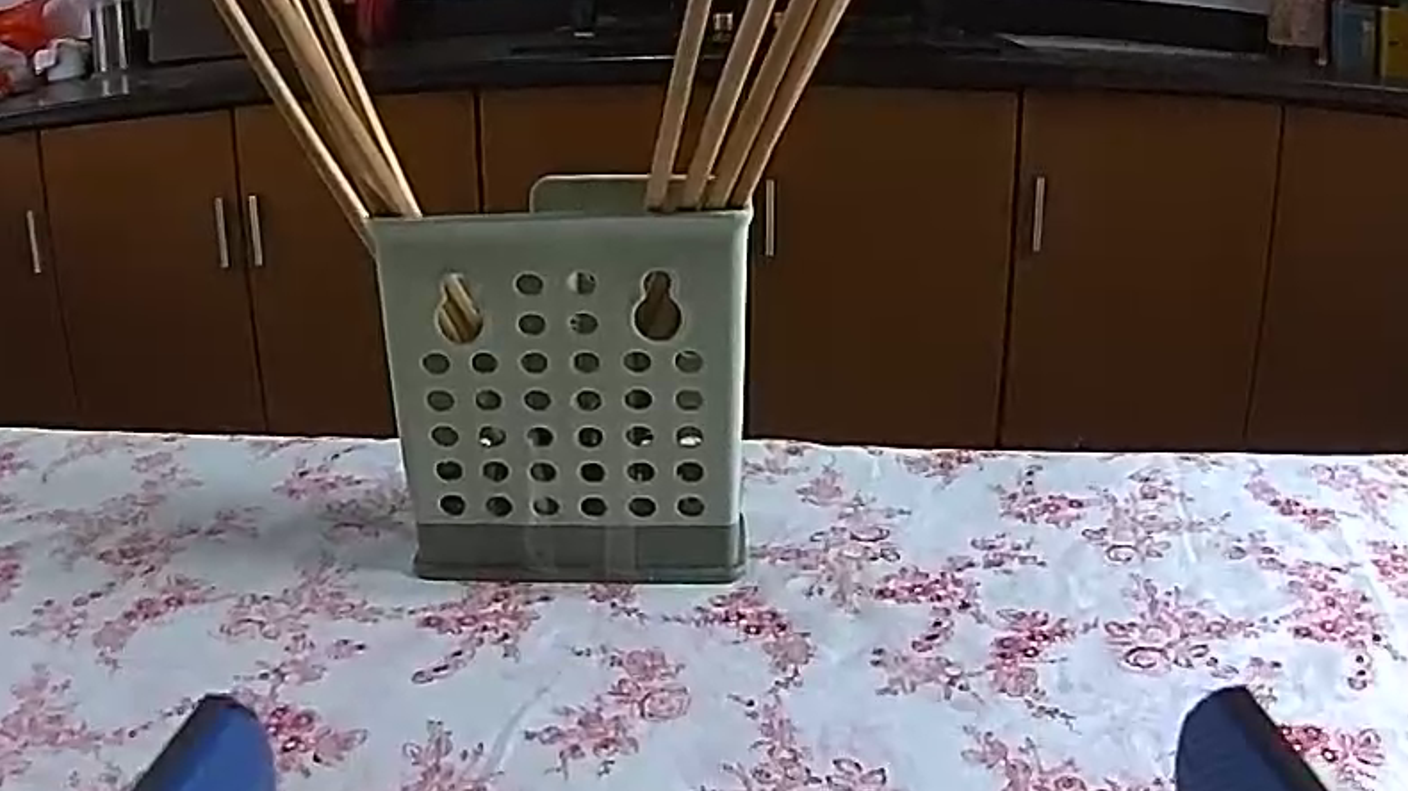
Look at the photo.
(1) What's the minimum gripper opening that fits around the perforated utensil caddy?
Solution: 12.6 cm.
(2) Give the depth of the perforated utensil caddy relative to the camera.
Solution: 39.1 cm.
(3) What's the distance from my viewpoint to the pale wooden chopstick at [667, 145]?
Solution: 34.8 cm.
